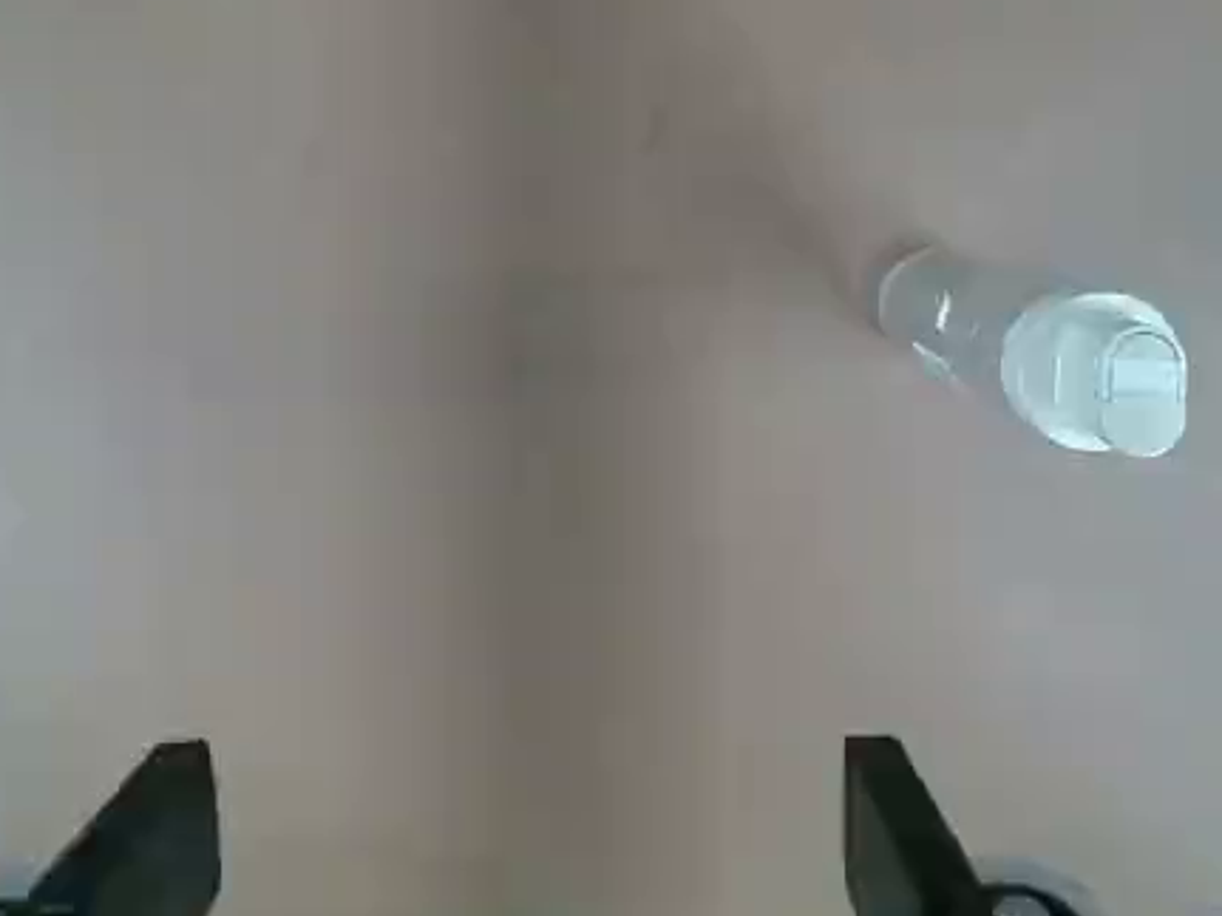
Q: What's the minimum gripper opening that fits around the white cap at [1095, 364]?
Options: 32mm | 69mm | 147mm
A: 69mm
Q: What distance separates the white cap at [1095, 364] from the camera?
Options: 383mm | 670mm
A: 383mm
